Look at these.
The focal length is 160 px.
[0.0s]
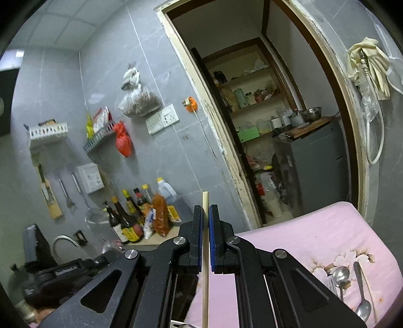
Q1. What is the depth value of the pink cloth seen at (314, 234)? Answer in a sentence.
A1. That's 31.1 centimetres.

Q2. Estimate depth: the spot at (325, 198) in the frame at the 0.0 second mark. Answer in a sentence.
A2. I'd say 91.8 centimetres.

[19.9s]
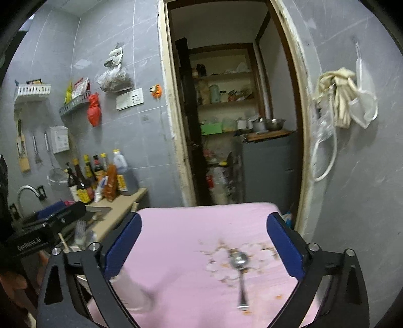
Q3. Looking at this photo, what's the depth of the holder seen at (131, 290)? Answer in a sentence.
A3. That's 18.8 centimetres.

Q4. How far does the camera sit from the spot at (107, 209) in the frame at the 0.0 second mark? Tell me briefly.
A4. 72.0 centimetres from the camera.

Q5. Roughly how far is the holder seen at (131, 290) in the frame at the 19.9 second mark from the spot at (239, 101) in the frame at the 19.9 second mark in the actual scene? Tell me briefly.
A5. roughly 206.4 centimetres

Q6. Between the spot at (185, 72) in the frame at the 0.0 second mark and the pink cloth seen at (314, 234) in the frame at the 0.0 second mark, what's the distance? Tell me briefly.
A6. Straight line: 79.3 centimetres.

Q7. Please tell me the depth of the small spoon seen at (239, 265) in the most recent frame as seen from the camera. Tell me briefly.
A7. Somewhere near 30.1 centimetres.

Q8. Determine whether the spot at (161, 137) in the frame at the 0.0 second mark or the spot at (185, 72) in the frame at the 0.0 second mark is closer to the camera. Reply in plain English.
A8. The spot at (185, 72) in the frame at the 0.0 second mark.

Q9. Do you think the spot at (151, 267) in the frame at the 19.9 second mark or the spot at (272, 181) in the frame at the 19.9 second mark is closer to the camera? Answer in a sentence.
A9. The closer one is the spot at (151, 267) in the frame at the 19.9 second mark.

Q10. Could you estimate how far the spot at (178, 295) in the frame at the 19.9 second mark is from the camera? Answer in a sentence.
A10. That's 24.8 centimetres.

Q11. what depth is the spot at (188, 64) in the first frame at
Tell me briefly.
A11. Roughly 60.4 centimetres.

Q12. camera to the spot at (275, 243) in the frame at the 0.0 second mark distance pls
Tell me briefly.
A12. About 36.1 centimetres from the camera.

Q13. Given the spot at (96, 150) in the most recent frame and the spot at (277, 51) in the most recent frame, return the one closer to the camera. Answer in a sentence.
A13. The spot at (96, 150) in the most recent frame is closer.

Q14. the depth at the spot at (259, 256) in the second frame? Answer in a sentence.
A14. I'd say 32.0 centimetres.

